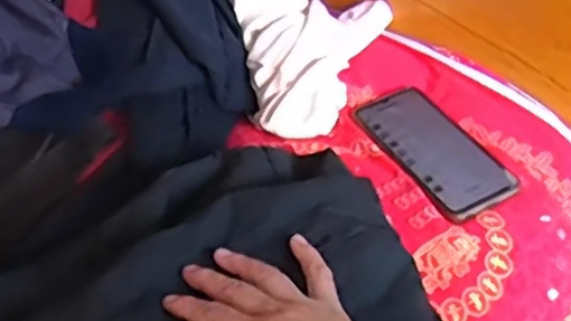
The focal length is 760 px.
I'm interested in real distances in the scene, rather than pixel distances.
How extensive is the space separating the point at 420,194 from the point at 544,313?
139mm

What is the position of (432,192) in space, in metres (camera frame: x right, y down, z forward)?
(0.127, 0.028, 0.650)

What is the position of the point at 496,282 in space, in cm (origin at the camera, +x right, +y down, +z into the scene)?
(16.8, 9.7, 59.9)

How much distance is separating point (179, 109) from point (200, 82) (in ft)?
0.128

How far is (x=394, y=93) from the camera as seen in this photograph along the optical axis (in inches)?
29.37

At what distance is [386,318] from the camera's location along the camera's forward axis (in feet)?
1.641

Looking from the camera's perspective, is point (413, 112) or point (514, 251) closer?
point (514, 251)

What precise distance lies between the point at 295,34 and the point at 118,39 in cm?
17.1

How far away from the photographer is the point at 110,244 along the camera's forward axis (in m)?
0.560

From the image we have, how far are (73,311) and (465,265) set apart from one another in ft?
1.005

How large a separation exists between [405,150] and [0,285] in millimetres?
357

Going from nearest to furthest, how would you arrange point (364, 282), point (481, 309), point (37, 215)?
point (364, 282)
point (481, 309)
point (37, 215)

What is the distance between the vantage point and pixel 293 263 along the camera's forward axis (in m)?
0.513

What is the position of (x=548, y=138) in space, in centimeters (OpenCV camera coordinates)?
(23.5, -2.0, 68.0)

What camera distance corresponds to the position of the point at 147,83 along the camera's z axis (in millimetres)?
700

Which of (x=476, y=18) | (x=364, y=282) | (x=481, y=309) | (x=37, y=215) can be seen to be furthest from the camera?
(x=476, y=18)

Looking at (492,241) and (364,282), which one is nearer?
(364,282)

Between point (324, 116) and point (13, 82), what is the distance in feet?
0.951

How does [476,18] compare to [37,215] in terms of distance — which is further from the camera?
[476,18]

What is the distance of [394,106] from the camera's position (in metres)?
0.729

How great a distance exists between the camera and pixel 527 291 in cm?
60.3

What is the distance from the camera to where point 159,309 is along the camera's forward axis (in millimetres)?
487

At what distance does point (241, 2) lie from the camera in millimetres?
754
